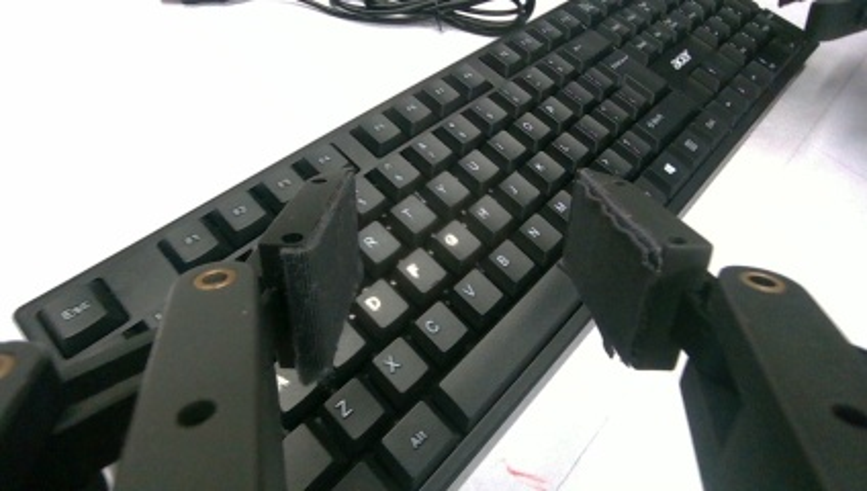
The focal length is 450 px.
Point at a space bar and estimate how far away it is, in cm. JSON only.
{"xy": [473, 383], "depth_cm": 14.1}
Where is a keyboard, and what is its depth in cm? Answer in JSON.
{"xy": [626, 86], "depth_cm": 23.0}
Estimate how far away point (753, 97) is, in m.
0.245
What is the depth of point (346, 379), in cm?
13.8
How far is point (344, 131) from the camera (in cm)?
18.8
